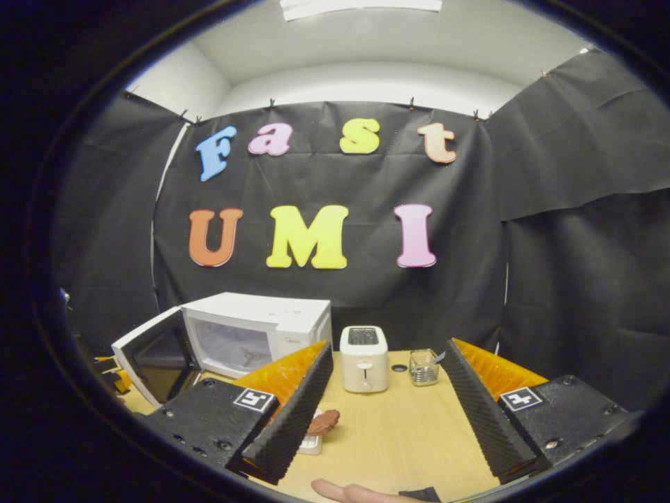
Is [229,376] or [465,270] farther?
[465,270]

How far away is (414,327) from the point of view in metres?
0.87

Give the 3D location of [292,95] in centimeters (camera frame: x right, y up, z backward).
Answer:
(-32.9, 107.0, -103.9)

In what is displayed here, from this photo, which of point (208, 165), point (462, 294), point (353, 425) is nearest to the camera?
point (353, 425)

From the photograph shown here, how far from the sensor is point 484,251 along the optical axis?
2.747 ft

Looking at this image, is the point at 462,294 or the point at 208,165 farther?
the point at 208,165

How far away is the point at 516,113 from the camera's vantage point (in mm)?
591

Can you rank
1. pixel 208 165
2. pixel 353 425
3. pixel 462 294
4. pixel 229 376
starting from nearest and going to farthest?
pixel 353 425, pixel 229 376, pixel 462 294, pixel 208 165

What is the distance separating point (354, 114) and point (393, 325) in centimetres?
121.6

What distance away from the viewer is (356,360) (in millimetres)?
515

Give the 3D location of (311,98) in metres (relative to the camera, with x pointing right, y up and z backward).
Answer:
(-0.201, 1.026, -1.045)

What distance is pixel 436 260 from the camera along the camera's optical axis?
34.80 inches

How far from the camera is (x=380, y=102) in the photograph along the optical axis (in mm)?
991

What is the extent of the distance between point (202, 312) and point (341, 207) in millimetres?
726

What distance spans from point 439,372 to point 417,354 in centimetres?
13.8

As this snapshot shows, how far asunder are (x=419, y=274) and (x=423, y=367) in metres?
0.46

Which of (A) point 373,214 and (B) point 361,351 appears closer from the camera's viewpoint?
(B) point 361,351

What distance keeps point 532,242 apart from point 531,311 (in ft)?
1.05

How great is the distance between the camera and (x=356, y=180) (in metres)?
0.97

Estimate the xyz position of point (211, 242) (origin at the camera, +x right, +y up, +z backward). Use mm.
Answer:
(-615, 54, -987)

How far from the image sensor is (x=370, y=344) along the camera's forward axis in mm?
577

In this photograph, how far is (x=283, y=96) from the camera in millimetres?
1032

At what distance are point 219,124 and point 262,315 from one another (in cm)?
123.8
